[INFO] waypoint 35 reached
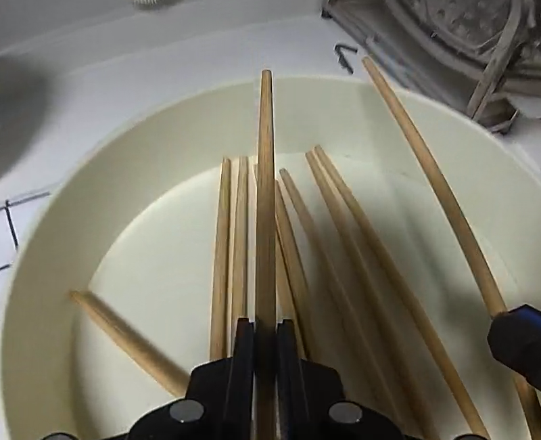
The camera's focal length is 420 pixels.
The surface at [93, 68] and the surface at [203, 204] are twenty-one centimetres apart.
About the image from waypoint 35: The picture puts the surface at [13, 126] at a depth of thirty centimetres.
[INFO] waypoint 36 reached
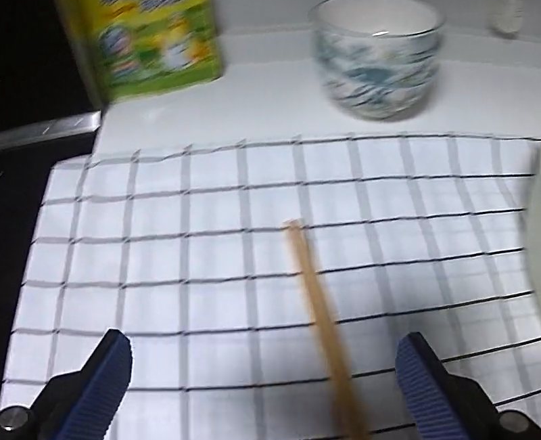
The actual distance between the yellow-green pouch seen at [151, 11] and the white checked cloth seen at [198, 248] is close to twenty-five centimetres.
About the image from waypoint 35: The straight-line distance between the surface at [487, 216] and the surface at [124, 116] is twenty-eight centimetres.
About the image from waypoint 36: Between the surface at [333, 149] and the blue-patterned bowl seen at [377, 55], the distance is nine centimetres.
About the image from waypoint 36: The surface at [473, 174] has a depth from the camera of thirty-five centimetres.
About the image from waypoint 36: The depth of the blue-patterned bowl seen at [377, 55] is thirty-one centimetres.
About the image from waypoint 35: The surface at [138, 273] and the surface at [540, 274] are twenty-four centimetres apart.
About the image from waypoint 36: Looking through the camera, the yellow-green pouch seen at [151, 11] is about thirty-seven centimetres away.
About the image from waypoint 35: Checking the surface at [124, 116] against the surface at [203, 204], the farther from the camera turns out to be the surface at [124, 116].
